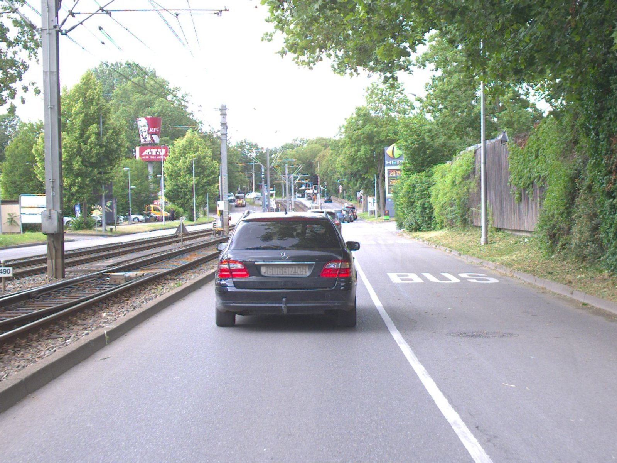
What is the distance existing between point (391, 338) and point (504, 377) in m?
3.59

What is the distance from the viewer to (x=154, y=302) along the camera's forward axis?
66.1 feet

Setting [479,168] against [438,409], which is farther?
[479,168]

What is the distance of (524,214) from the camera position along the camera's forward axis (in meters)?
42.1

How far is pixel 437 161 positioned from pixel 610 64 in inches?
1880

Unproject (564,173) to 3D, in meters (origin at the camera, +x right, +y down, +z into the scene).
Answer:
(5.87, -1.31, 30.24)

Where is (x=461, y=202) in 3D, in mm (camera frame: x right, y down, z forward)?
(6630, -1242, 57305)

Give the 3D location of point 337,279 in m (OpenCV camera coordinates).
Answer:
(0.34, 0.56, 15.43)

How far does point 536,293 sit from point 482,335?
26.4 ft

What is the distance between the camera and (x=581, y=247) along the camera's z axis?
1134 inches

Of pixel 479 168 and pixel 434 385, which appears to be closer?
pixel 434 385

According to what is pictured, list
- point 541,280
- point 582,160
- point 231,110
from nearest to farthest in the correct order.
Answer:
1. point 541,280
2. point 582,160
3. point 231,110

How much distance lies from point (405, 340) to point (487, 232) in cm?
3525

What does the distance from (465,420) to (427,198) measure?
60869mm

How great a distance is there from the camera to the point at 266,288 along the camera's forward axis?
1536cm

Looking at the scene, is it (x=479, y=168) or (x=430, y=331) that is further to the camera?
(x=479, y=168)

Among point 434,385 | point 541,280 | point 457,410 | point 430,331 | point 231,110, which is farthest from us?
point 231,110

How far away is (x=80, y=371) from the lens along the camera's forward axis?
1230 centimetres

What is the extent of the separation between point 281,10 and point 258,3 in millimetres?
402

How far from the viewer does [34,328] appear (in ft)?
54.8

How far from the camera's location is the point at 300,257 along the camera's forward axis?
15414 millimetres

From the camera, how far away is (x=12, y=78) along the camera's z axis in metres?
55.2

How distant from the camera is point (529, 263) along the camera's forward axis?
30.8 meters
